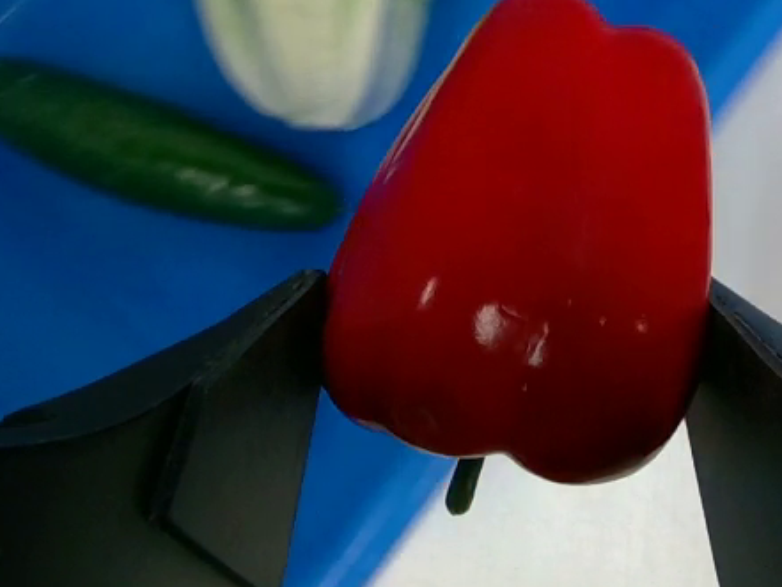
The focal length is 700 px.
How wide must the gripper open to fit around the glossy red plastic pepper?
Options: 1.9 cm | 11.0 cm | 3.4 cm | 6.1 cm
6.1 cm
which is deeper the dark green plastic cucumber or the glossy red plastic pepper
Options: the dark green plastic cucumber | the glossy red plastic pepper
the dark green plastic cucumber
